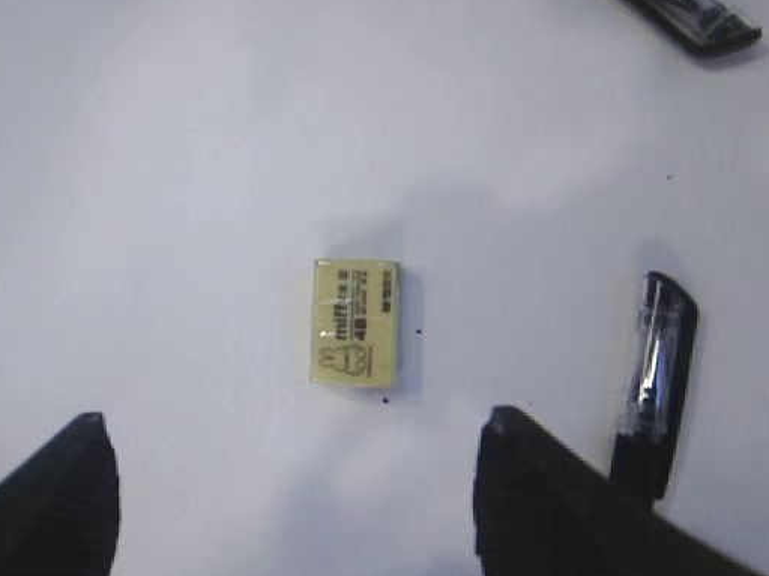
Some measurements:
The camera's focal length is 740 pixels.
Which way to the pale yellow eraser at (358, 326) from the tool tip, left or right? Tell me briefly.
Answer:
From what I can see, right.
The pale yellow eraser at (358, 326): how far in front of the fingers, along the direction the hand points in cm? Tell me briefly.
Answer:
6.3 centimetres from the fingertips.
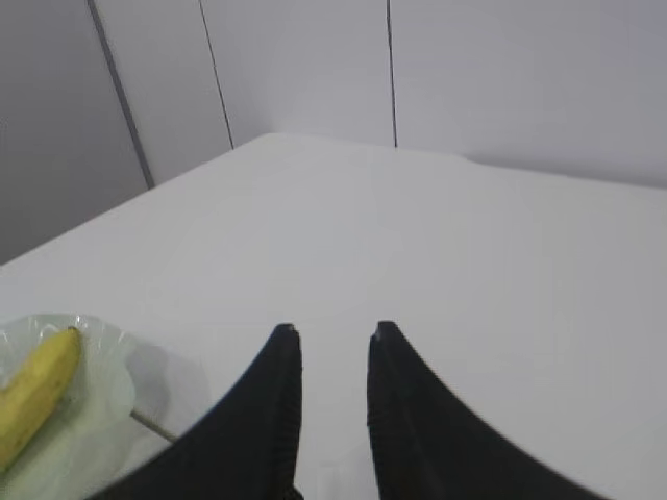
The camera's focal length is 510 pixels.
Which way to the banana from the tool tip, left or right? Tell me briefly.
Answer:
From what I can see, left.
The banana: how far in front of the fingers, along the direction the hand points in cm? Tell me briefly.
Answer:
22.9 centimetres from the fingertips.
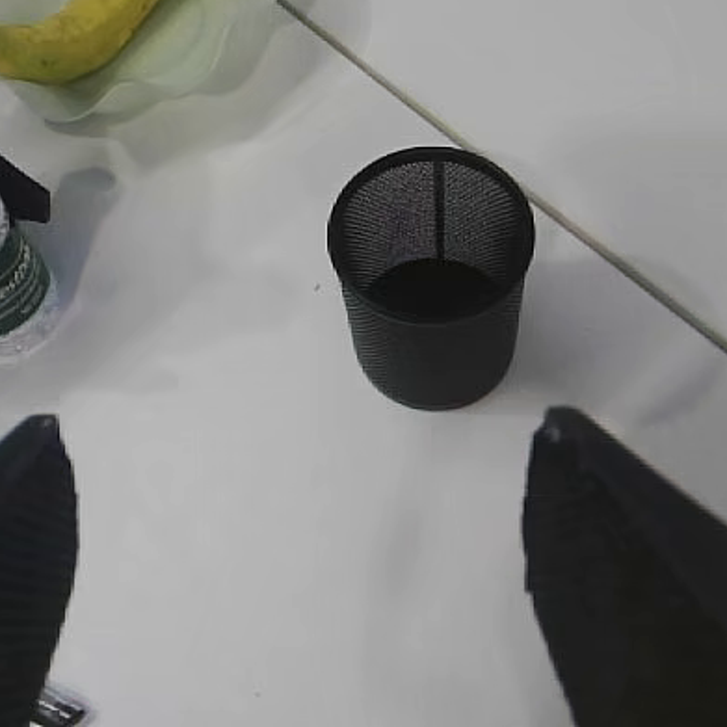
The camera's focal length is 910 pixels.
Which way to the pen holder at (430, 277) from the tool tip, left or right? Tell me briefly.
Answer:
From what I can see, right.
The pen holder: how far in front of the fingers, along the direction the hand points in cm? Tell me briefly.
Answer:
31.5 centimetres from the fingertips.
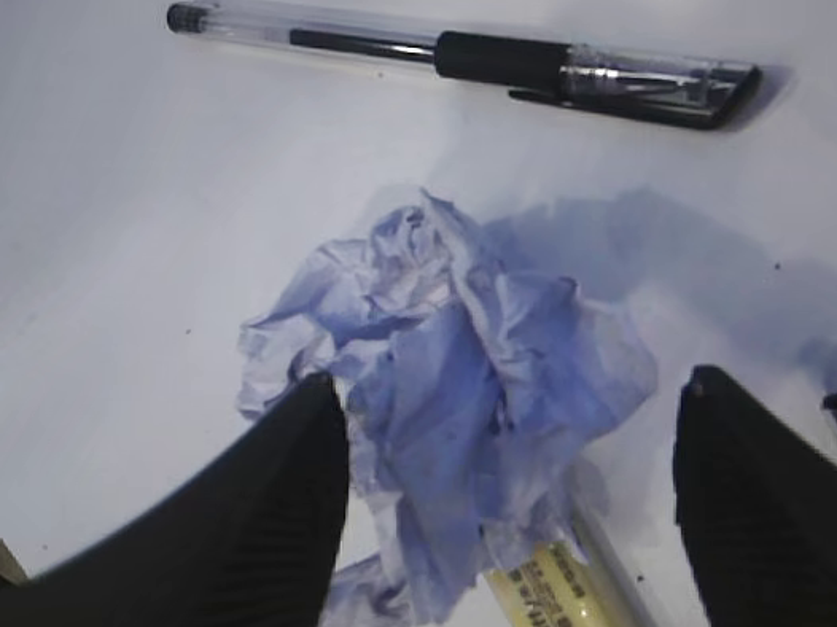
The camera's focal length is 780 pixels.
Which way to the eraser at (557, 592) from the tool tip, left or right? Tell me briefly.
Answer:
From what I can see, right.
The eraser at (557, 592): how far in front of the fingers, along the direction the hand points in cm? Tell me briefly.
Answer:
1.5 centimetres from the fingertips.
